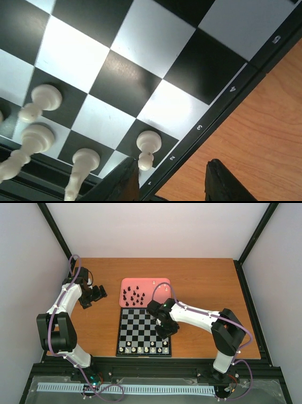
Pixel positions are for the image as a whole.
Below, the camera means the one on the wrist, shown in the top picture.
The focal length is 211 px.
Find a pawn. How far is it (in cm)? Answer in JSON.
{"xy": [147, 147], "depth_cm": 12.8}
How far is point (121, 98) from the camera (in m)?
0.12
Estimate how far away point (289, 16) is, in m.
0.10
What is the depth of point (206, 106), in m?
0.12
